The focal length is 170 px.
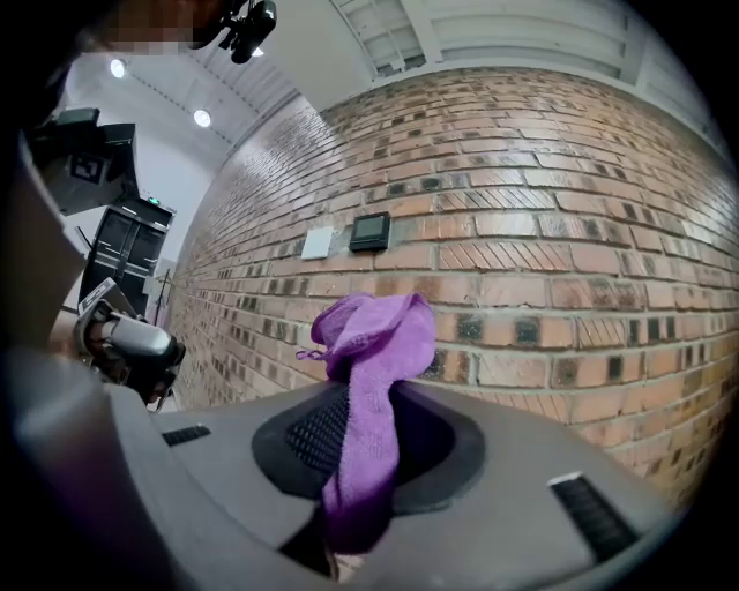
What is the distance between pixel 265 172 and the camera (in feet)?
2.945

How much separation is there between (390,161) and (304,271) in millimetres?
391

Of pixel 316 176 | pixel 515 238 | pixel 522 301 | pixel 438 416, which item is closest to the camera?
pixel 438 416

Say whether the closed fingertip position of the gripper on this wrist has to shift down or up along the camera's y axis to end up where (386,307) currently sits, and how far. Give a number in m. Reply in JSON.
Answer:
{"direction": "up", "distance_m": 0.044}

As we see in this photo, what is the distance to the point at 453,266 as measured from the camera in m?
0.284

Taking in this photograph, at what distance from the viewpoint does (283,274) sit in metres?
0.495

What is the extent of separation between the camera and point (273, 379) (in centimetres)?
42.1

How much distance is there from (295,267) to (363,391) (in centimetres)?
46.2

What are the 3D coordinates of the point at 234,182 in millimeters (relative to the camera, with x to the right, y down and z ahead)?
(-1387, -1121, 1337)

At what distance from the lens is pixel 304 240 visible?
48.9cm

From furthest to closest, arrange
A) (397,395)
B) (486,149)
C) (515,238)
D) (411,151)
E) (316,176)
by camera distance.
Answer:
(316,176)
(411,151)
(486,149)
(515,238)
(397,395)

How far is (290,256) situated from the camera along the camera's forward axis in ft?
1.650

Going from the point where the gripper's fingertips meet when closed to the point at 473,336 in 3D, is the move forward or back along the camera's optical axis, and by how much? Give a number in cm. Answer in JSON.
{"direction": "forward", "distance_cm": 13.6}

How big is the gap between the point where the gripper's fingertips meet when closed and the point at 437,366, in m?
0.198

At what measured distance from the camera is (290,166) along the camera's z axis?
71.7 cm

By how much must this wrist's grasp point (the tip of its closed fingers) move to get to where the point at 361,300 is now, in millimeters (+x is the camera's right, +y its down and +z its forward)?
(1, -47, 13)

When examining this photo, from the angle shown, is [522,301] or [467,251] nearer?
[522,301]

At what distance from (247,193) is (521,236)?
4.673ft

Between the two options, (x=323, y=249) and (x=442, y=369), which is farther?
(x=323, y=249)

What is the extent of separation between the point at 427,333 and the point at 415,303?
21 millimetres

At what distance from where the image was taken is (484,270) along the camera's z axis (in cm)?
25.8

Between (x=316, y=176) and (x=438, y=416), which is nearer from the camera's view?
(x=438, y=416)

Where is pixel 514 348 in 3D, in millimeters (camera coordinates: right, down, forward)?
(213, 82, 210)

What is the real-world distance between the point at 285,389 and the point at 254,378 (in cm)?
16.5

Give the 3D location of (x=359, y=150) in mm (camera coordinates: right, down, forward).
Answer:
(-38, -482, 495)

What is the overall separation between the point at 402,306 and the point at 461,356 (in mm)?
205

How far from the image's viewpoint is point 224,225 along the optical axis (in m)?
1.030
